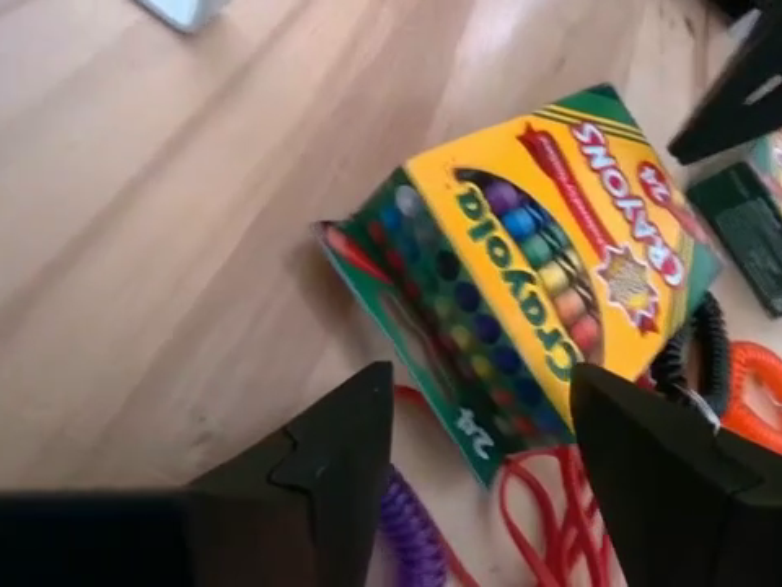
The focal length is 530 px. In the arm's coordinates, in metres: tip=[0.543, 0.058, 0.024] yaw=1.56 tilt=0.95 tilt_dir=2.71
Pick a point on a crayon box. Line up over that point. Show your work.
Crayon box: pixel (525, 261)
Spot straight below the gripper: (450, 407)
Gap right in the image: about 0.006 m
Gap up in the image: about 0.028 m
Image right, in the arm's axes = (cos(yaw), sin(yaw)) = (cos(1.56), sin(1.56)) = (0.011, 1.000)
Image up, in the arm's axes = (-sin(yaw), cos(yaw)) = (-1.000, 0.011)
Move = gap right * image right + gap up * image up = 0.006 * (0.011, 1.000) + 0.028 * (-1.000, 0.011) = (-0.028, 0.006) m
New position = tip + move = (0.543, 0.058) + (-0.028, 0.006) = (0.515, 0.064) m
Distance to move = sqrt((-0.028)^2 + 0.006^2) = 0.029 m
Already lined up (within 0.02 m)? 0.029 >= 0.02, so no
